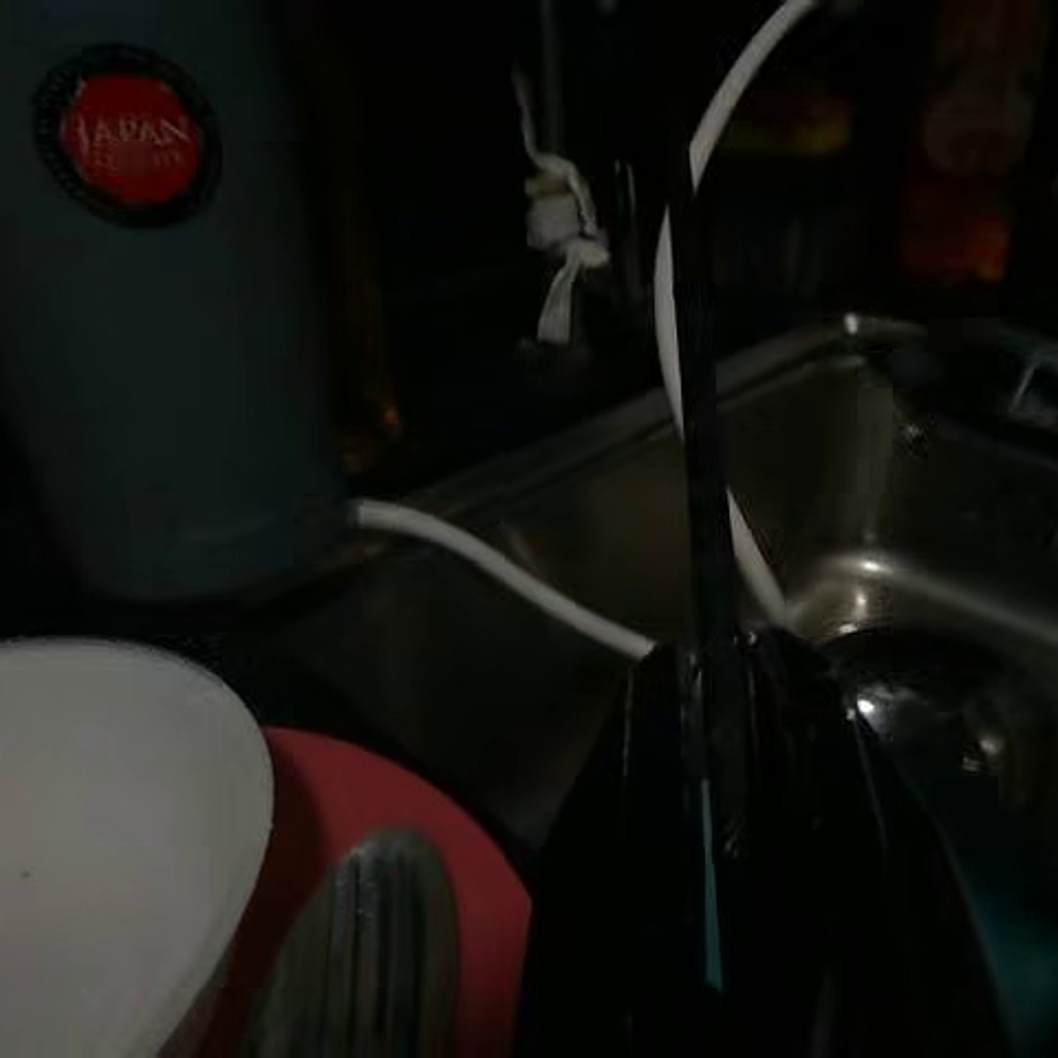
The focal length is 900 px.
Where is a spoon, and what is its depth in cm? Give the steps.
Position in the image: (358, 948)
Edge pixels: (283, 943), (459, 943)
Size in the image = 459 - 283 = 176 px
Physical size: about 3.8 cm
Distance from the camera = focal length * physical size / size in the image = 900 * 3.8 / 176 = 19.4 cm
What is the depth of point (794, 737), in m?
0.082
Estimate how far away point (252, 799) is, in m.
0.177
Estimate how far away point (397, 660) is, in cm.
39.3
